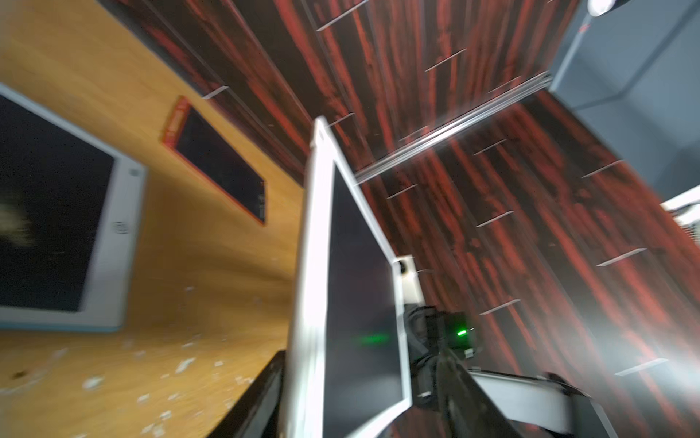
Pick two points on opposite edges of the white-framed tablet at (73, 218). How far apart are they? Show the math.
Actual size ≈ 19.5 cm
Endpoints: (73, 124), (73, 330)
Size in the image = 330 - 124 = 206 px
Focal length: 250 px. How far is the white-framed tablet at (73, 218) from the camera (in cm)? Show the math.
Depth = focal length · actual size / size in the image = 250 · 19.5 / 206 = 23.7 cm
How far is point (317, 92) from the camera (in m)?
0.614
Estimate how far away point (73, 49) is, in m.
0.288
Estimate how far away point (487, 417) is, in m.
0.069
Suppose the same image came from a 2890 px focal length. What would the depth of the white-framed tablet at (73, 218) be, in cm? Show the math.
Depth = focal length · actual size / size in the image = 2890 · 19.5 / 206 = 273.6 cm
